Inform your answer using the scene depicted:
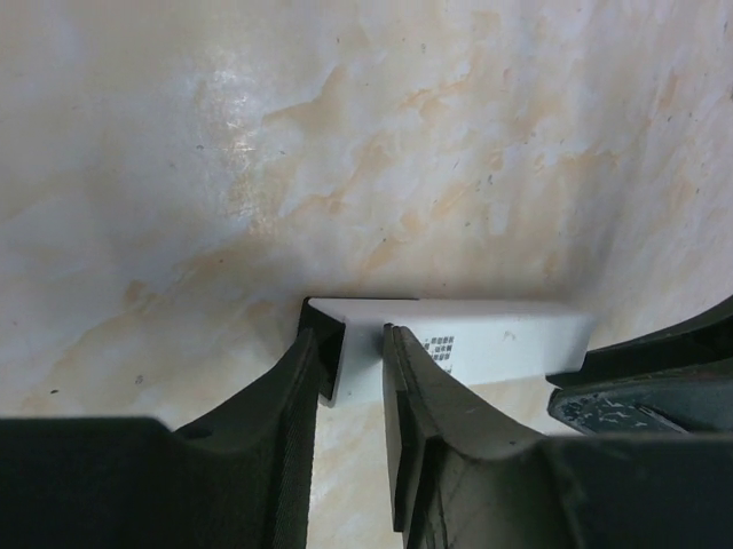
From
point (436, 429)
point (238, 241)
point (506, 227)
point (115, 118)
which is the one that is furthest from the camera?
point (506, 227)

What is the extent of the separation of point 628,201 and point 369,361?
199 mm

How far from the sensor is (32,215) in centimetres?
10.5

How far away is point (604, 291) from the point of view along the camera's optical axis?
29.4 centimetres

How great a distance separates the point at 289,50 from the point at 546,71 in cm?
11.4

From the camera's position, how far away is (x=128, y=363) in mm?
131

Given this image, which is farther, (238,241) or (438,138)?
(438,138)

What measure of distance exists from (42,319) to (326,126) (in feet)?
0.29

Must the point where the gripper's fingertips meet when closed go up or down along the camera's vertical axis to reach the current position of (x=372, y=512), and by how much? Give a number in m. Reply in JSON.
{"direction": "down", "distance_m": 0.090}

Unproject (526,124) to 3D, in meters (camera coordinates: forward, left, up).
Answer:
(0.197, -0.063, 0.060)

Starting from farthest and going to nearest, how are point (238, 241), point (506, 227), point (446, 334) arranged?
point (506, 227) > point (446, 334) > point (238, 241)

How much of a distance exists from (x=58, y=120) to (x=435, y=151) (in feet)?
0.37

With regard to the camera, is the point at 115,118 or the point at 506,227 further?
the point at 506,227

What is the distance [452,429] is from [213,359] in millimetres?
87

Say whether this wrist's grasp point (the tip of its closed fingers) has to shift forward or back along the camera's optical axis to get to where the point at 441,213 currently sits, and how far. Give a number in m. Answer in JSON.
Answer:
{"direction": "forward", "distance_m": 0.036}

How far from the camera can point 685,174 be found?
30.8cm

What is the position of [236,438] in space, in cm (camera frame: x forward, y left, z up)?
(7.3, 1.9, -2.4)

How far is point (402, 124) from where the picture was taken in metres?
0.16

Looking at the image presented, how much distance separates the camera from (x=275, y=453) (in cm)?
7.7

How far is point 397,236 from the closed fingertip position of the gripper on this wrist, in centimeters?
4.4

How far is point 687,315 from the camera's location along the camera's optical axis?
40.8 centimetres

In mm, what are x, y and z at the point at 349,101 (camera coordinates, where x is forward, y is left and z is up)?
(144, 5, 51)

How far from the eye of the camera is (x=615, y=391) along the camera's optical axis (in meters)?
0.21

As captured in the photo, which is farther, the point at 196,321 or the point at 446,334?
the point at 446,334

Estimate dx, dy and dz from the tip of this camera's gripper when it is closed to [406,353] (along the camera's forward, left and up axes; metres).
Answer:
(-0.018, -0.013, -0.002)

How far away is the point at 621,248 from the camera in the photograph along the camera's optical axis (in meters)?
0.29
